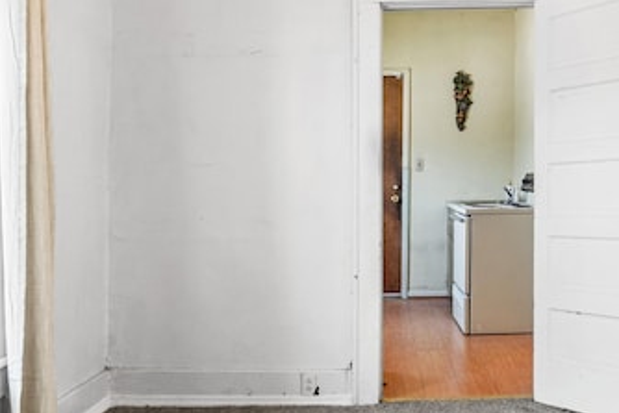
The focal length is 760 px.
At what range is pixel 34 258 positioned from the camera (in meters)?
2.64

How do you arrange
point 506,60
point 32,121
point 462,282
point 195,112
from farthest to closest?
point 506,60 → point 462,282 → point 195,112 → point 32,121

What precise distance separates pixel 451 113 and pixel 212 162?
3501mm

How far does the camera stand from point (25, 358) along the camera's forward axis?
266cm

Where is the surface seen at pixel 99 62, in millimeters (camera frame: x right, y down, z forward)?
(-977, -678, 3602)

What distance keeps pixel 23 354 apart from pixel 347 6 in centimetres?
211

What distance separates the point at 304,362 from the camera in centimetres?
373

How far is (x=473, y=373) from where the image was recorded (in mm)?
4172

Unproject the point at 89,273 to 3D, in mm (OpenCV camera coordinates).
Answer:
(-988, 298, 3543)

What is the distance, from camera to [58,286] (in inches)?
126

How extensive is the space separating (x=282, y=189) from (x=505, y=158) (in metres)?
3.53

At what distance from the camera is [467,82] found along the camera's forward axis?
660 centimetres

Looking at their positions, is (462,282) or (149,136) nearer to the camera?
(149,136)

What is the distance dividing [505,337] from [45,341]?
10.8 feet

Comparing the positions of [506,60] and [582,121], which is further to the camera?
[506,60]

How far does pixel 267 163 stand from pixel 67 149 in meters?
0.92

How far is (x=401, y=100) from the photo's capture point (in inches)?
265

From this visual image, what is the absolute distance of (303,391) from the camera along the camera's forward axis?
373cm

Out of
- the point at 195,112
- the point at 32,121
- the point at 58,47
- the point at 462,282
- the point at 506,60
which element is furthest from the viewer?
the point at 506,60

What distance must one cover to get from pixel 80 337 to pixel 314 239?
114 cm

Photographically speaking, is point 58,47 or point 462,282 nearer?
point 58,47

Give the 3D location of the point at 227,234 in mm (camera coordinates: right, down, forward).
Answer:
(-397, 133, 3749)

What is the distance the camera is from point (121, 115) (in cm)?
375
